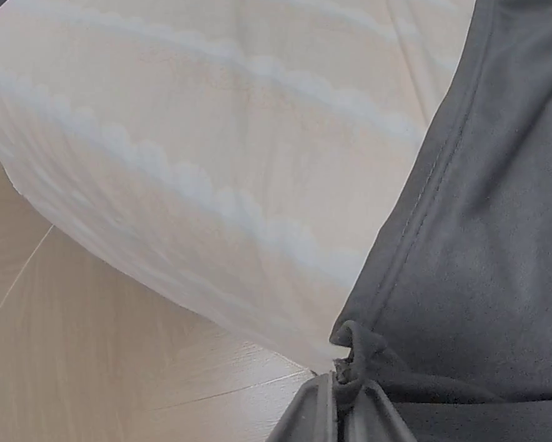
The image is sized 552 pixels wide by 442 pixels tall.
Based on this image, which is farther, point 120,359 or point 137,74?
point 120,359

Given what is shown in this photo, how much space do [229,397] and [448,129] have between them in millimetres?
511

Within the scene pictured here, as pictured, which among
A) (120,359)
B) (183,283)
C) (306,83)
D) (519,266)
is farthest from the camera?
(120,359)

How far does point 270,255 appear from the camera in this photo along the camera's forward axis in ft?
0.481

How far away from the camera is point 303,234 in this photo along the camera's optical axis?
0.459 ft

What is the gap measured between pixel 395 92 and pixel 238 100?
0.272 ft

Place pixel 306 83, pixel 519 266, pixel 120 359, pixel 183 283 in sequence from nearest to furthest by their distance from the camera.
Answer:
pixel 519 266 → pixel 306 83 → pixel 183 283 → pixel 120 359

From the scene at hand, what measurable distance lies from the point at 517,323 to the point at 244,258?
0.127 metres

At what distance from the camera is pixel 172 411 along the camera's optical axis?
0.492 m

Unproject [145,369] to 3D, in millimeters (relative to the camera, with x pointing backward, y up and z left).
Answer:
(-524, -250, 230)

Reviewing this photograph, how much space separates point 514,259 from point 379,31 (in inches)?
6.25

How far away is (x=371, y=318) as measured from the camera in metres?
0.121

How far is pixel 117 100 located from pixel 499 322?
22.7 centimetres

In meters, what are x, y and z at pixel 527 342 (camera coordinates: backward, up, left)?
(-0.105, -0.053, -0.103)

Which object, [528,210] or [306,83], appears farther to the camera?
[306,83]

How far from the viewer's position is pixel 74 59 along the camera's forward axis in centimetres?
19.9

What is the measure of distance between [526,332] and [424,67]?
0.496 feet

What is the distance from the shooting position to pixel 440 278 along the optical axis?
11.9 cm

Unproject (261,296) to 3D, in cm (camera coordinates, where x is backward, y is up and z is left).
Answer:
(-17.2, -4.0, 0.8)

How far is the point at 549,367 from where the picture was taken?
101 mm

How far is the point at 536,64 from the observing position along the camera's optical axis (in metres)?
0.155

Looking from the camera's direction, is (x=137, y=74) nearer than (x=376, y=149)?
No

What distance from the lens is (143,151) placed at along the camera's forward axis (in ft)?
0.546
